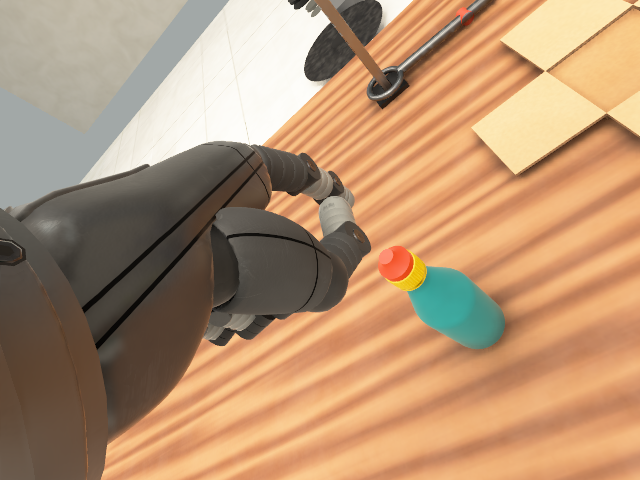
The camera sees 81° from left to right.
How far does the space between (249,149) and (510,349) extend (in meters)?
0.349

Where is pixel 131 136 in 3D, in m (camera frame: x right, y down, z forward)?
(-2.506, -1.376, 4.968)

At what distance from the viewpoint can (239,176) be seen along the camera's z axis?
0.097 meters

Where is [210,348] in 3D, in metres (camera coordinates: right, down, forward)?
(-0.196, 0.194, 0.667)

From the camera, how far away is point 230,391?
23.18 inches

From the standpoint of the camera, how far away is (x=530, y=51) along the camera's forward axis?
47.1cm

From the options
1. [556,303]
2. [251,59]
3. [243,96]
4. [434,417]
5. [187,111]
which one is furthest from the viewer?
[187,111]

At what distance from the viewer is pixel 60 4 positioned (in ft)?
19.553

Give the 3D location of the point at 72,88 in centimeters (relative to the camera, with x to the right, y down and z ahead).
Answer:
(-455.7, -279.0, 688.1)

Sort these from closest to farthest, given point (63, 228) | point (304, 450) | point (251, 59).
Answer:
point (63, 228) → point (304, 450) → point (251, 59)

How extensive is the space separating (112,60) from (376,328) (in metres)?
8.022

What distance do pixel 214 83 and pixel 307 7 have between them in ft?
5.989

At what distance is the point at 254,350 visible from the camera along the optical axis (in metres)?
0.592

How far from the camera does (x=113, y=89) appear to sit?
705.6 cm

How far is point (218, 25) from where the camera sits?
444.5 cm

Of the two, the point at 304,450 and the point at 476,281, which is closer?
the point at 476,281

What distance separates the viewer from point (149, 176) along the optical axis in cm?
7.8

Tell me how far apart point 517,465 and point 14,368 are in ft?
1.287

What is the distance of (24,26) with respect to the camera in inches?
238.44

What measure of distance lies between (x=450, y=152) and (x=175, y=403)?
2.031ft

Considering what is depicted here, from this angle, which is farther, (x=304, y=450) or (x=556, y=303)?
(x=304, y=450)

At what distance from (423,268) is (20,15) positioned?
27.139 feet

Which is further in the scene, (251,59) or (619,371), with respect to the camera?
(251,59)
